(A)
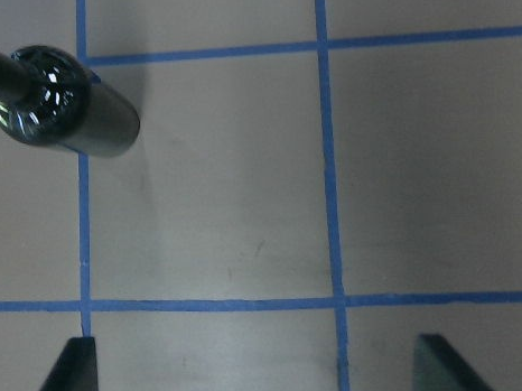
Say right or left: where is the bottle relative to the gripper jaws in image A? left
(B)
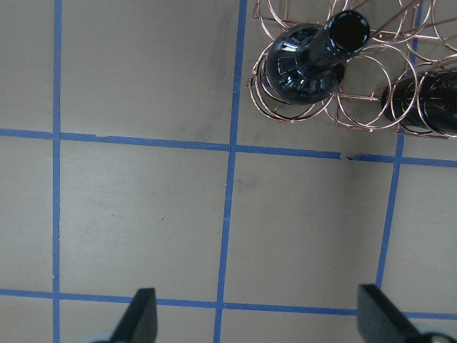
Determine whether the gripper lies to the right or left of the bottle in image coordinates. left
